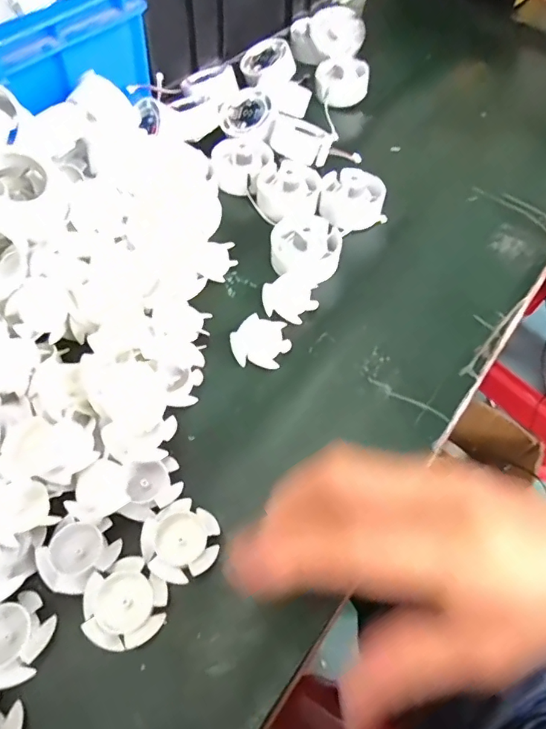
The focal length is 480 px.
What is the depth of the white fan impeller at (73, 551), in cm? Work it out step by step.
Edge pixels: (44, 583), (110, 521)
Physical size: about 4.9 cm
Size in pixels = sqrt((110 - 44)^2 + (583 - 521)^2) = 91 px
Depth = focal length * physical size / size in pixels = 480 * 4.9 / 91 = 25.8 cm
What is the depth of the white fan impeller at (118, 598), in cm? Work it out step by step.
Edge pixels: (124, 557), (123, 651)
Physical size: about 4.7 cm
Size in pixels = sqrt((124 - 123)^2 + (651 - 557)^2) = 94 px
Depth = focal length * physical size / size in pixels = 480 * 4.7 / 94 = 24.0 cm
